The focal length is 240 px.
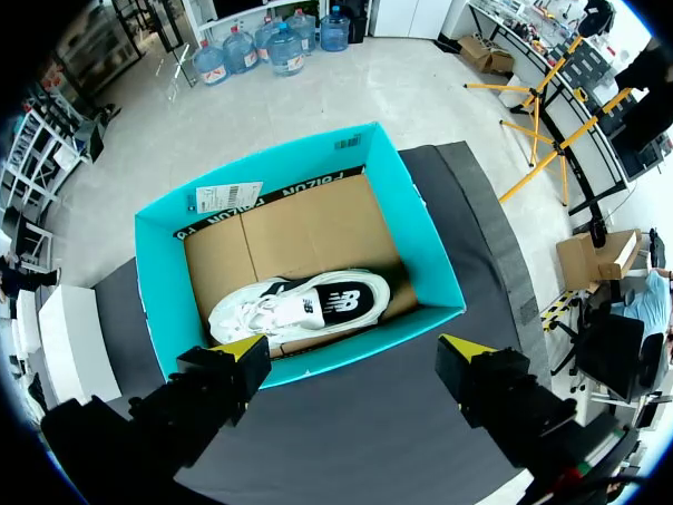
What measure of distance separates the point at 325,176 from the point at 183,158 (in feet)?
5.128

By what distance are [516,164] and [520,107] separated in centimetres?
81.2

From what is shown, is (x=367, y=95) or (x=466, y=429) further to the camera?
(x=367, y=95)

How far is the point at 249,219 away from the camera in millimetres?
420

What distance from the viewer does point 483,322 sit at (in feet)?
1.265

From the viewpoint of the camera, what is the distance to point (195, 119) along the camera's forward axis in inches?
56.45

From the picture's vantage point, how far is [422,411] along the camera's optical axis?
34.9cm

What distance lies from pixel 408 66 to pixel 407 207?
214.8 centimetres

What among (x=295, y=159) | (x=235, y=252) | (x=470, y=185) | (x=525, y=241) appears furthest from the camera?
(x=525, y=241)

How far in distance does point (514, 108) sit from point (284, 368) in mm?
2678

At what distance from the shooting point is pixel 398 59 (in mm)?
1599

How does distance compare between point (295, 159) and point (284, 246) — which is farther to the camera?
point (284, 246)

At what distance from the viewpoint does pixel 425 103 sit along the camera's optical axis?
146.1 cm

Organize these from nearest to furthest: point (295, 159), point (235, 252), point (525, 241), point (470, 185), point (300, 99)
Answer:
point (295, 159), point (235, 252), point (470, 185), point (525, 241), point (300, 99)

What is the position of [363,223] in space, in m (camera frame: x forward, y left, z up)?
(0.420, -0.049, 0.052)

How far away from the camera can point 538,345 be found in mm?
372

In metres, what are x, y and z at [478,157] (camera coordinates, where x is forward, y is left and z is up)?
(1.352, -1.002, 0.685)

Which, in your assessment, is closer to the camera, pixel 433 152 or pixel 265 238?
pixel 265 238

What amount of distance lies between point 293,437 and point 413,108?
192.0 cm

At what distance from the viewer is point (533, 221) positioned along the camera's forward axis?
1250 millimetres

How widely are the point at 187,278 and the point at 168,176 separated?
1461 mm

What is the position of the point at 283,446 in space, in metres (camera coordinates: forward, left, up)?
(0.332, 0.113, -0.376)

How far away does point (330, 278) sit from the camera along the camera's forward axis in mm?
331
